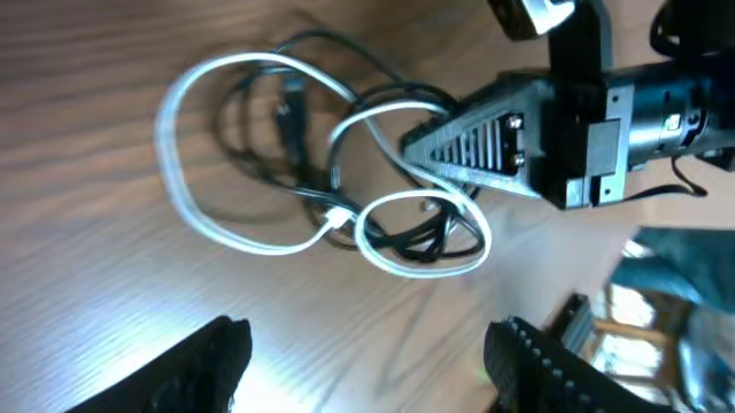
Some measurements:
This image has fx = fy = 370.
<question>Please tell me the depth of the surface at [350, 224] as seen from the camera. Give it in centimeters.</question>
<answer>About 28.9 cm.</answer>
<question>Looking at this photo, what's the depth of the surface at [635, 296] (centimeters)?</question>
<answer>It's 177.7 cm away.</answer>
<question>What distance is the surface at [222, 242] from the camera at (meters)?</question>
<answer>That's 0.234 m.</answer>
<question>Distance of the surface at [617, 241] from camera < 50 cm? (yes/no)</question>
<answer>no</answer>
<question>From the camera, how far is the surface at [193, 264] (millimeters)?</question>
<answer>Around 223 mm.</answer>
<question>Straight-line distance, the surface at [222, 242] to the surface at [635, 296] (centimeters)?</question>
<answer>210.4 cm</answer>
